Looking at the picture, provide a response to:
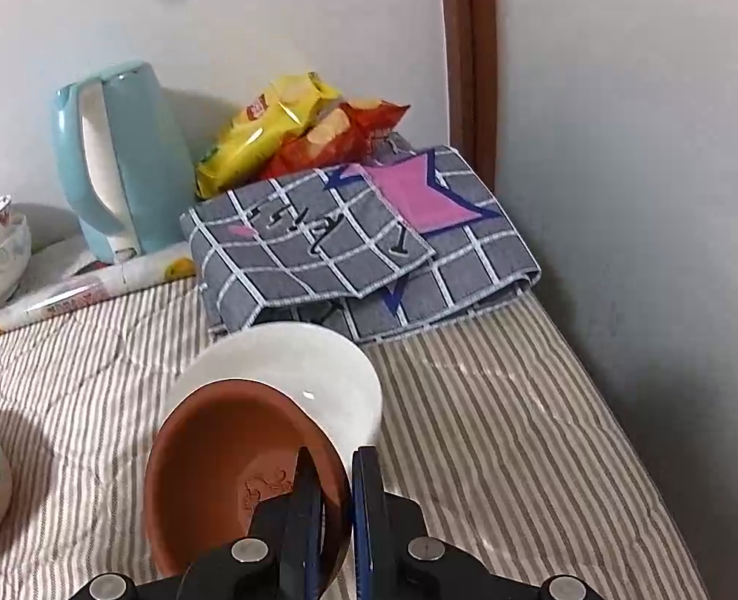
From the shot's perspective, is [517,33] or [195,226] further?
[517,33]

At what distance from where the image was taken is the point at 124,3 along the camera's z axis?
1.297 ft

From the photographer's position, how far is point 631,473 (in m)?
0.242

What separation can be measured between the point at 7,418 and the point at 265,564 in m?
0.379

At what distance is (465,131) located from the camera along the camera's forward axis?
59.2 cm

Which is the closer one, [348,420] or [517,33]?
[348,420]

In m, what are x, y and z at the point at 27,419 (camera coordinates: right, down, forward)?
(-0.288, 0.094, 0.297)

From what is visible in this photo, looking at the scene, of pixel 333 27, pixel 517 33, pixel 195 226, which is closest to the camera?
pixel 195 226

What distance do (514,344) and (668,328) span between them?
16.3cm

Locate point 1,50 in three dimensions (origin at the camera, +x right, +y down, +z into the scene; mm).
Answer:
(-437, -325, 361)

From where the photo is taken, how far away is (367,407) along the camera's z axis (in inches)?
9.25

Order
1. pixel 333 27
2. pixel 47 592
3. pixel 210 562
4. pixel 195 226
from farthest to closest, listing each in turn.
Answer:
1. pixel 333 27
2. pixel 195 226
3. pixel 47 592
4. pixel 210 562

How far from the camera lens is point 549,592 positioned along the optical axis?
6.2 centimetres

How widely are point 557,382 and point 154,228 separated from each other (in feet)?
1.280

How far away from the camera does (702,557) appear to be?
0.978 feet

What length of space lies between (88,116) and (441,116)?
17.86 inches

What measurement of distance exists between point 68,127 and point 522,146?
0.494m

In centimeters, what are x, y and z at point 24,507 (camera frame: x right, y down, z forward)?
(-24.9, 14.5, 23.5)

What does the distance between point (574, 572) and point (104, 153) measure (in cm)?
48.8

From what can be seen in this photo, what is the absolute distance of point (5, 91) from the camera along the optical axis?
15.50 inches

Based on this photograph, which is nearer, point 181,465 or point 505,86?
point 181,465

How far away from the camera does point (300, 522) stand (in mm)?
81

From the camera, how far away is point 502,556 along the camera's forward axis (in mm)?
214
